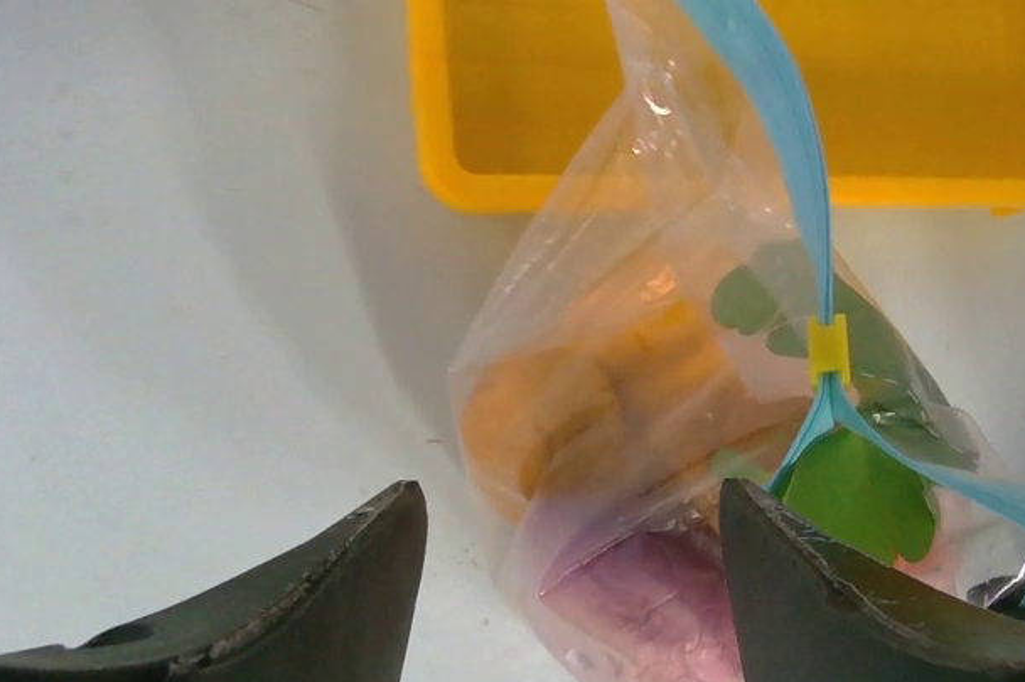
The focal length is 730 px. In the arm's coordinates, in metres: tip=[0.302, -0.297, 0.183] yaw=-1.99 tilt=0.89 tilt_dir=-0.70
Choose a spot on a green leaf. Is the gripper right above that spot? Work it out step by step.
Green leaf: at (857, 492)
Going straight down, the gripper lands at: (443, 440)
Offset right in the image ≈ 0.060 m
Offset up in the image ≈ 0.000 m
Image right, in the arm's axes = (cos(yaw), sin(yaw)) = (cos(-1.99), sin(-1.99)) = (-0.407, -0.913)
Image up, in the arm's axes = (-sin(yaw), cos(yaw)) = (0.913, -0.407)
Move = offset right * image right + offset up * image up = 0.060 * (-0.407, -0.913) + 0.000 * (0.913, -0.407) = (-0.024, -0.055) m
New position = tip + move = (0.302, -0.297) + (-0.024, -0.055) = (0.278, -0.352) m
Length of the move = sqrt((-0.024)^2 + (-0.055)^2) = 0.060 m
Lined up (within 0.02 m)? 0.060 >= 0.02, so no
